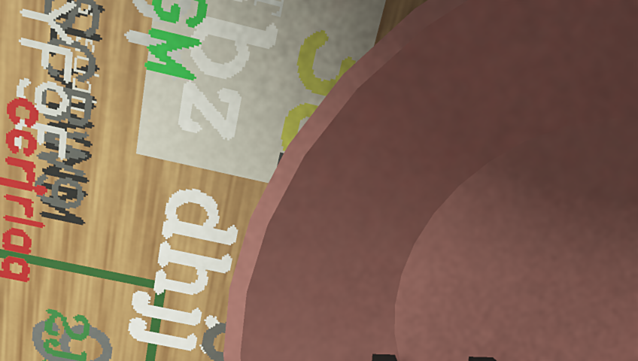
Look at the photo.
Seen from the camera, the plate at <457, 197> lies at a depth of 3.6 in.
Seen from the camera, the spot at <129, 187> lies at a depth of 3.7 in.
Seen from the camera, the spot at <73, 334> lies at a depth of 4.1 in.
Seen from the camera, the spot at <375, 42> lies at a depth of 3.4 in.
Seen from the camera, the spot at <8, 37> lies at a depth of 3.4 in.
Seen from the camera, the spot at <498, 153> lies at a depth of 3.5 in.
